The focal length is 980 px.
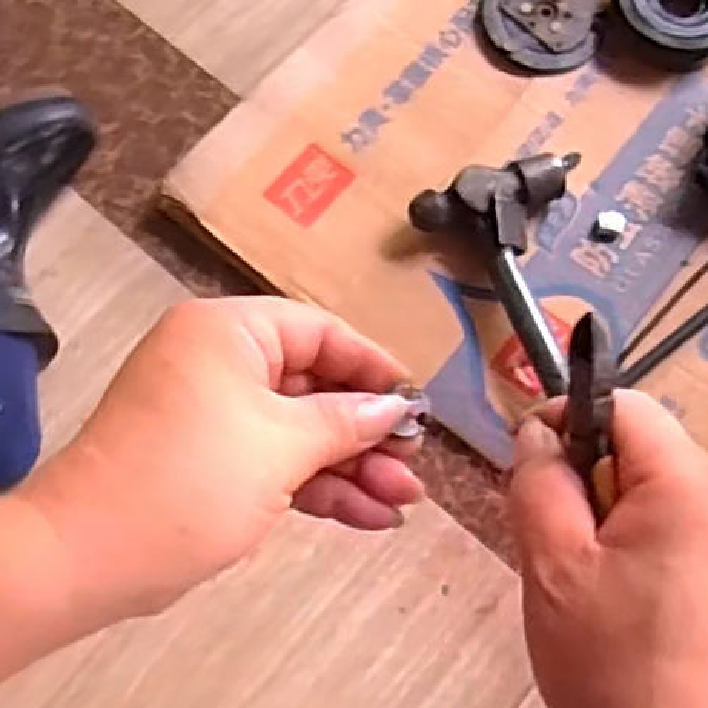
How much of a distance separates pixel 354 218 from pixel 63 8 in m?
0.35

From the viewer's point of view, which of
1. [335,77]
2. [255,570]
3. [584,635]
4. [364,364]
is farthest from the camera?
[335,77]

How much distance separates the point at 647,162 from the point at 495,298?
0.586ft

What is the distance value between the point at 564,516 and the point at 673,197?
53.4cm

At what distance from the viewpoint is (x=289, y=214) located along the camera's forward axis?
76.8 centimetres

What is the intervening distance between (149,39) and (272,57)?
0.11m

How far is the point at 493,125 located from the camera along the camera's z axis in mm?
784

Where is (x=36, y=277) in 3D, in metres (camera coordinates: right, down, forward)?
(-0.251, -0.061, 0.782)

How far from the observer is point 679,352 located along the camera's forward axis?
0.72 meters

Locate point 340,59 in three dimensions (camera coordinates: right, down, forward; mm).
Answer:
(-12, -247, 807)

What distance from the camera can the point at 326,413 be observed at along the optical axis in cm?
31.5

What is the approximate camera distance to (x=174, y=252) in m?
0.79

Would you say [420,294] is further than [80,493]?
Yes

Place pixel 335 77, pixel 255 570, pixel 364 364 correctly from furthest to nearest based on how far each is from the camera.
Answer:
1. pixel 335 77
2. pixel 255 570
3. pixel 364 364

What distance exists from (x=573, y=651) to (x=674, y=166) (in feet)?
1.90

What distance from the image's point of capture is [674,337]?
72.2 cm

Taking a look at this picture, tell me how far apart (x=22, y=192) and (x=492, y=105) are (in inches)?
15.03

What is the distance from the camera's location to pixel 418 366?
717mm

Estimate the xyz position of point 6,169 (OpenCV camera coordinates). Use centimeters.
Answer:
(-26.8, -14.3, 76.1)

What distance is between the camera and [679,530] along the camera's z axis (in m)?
0.26

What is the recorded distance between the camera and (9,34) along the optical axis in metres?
0.87

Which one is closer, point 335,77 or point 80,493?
point 80,493
